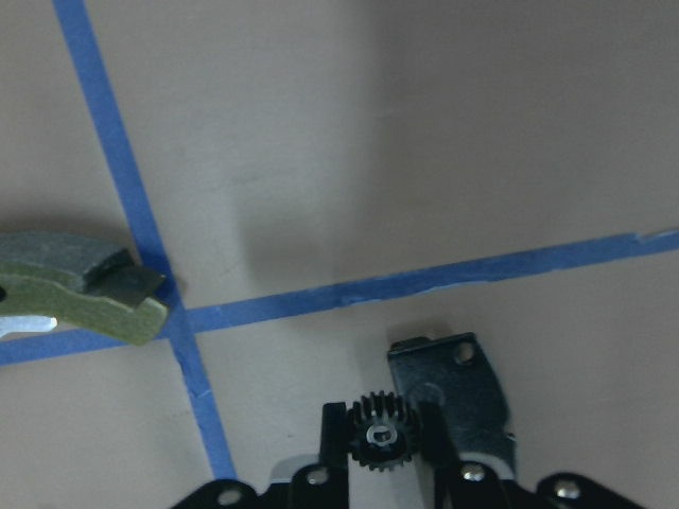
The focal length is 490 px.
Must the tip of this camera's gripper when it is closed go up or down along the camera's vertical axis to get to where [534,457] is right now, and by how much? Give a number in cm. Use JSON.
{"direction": "down", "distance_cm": 2.8}

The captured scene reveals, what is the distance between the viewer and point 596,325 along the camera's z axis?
0.191 meters

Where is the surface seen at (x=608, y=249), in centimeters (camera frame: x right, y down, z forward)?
(9.8, -0.2, 18.2)

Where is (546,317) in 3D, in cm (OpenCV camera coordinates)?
(7.9, 2.4, 18.9)

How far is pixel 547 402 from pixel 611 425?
0.100 feet

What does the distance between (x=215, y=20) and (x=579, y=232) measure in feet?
0.478

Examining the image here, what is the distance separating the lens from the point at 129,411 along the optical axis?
0.201 metres

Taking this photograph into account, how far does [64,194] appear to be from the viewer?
0.175 m

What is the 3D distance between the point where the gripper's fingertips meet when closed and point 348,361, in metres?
0.039

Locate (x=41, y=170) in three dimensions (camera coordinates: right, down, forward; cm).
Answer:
(-10.5, -3.0, 17.2)

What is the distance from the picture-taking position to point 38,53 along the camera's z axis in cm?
16.1

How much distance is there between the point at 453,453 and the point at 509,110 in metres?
0.112

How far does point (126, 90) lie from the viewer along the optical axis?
16.4 cm

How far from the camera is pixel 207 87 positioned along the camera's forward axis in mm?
164

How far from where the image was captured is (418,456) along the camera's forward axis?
131 millimetres

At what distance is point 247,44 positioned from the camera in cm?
16.0

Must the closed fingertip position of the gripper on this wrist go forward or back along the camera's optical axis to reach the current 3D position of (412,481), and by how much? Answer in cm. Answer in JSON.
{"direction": "back", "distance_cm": 5.0}

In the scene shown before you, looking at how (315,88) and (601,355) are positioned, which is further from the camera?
(601,355)

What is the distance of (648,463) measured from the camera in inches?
8.28

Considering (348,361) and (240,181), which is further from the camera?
(348,361)

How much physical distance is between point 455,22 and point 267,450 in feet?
0.583

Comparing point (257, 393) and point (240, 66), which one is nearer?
point (240, 66)

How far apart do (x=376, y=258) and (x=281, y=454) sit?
3.73 inches

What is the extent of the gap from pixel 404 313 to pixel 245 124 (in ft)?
0.296

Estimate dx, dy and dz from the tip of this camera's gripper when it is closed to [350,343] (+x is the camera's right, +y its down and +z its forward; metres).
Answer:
(-0.009, -0.024, 0.032)
